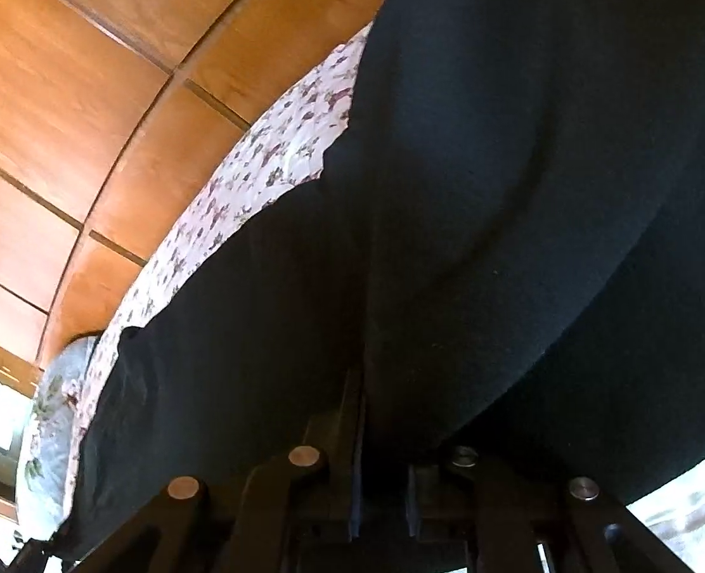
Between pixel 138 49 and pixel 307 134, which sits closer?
pixel 307 134

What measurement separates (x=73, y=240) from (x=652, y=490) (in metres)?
0.934

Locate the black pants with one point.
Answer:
(573,153)

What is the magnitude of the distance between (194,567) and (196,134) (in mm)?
631

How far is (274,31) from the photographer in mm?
454

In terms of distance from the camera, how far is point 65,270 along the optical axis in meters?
0.745

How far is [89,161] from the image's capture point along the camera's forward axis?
1.842 ft

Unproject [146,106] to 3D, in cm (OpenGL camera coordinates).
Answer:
(-33.3, 28.1, -51.1)

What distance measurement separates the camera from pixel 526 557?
4.5cm

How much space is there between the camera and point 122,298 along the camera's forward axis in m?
0.830

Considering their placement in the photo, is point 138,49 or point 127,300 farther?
point 127,300

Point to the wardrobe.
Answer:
(66, 26)

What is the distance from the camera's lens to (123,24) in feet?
1.312

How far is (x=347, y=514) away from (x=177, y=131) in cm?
63.8

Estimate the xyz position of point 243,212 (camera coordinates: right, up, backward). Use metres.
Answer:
(-0.111, 0.074, -0.378)

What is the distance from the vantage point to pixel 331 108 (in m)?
0.341

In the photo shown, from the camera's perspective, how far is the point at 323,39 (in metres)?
0.470

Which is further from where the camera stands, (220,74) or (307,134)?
(220,74)

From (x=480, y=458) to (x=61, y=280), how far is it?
1.017 metres
